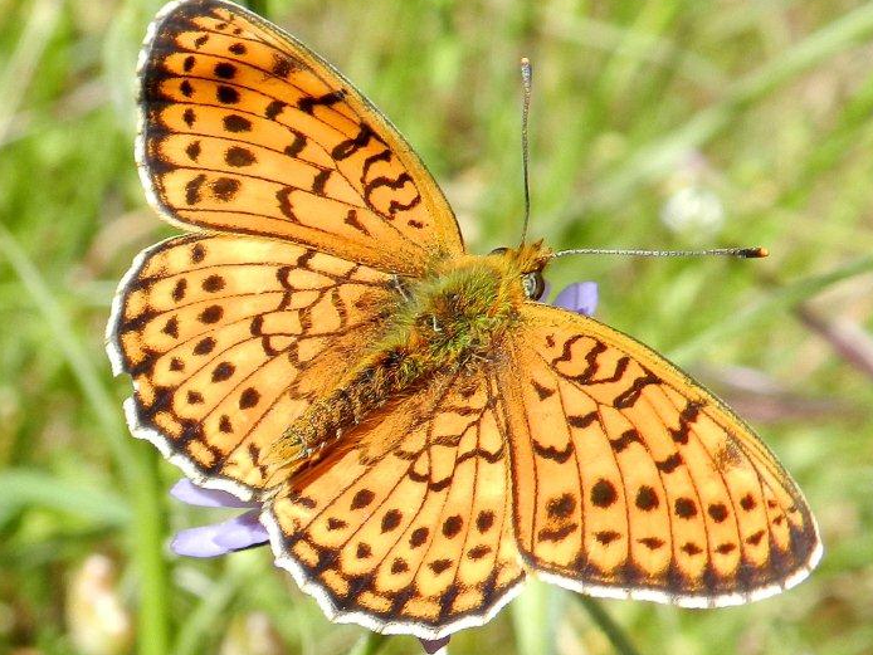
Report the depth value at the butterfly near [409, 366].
roughly 10.8 centimetres
